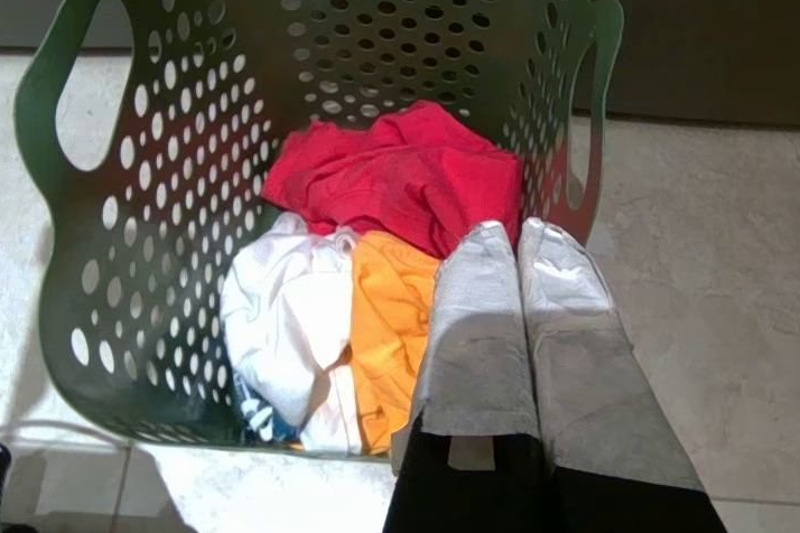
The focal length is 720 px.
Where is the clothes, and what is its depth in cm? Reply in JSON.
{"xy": [374, 249], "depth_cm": 55.1}
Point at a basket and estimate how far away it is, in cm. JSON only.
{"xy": [184, 202], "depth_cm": 51.1}
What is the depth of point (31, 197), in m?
0.703
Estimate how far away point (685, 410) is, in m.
0.664
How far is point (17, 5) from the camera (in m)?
0.665
